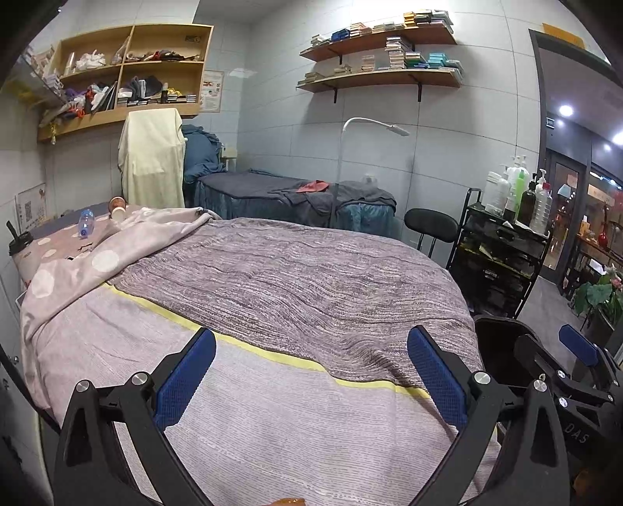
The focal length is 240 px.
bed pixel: (273, 280)
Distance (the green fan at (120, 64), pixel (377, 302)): not in frame
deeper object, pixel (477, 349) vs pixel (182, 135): pixel (182, 135)
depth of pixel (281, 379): 203 millimetres
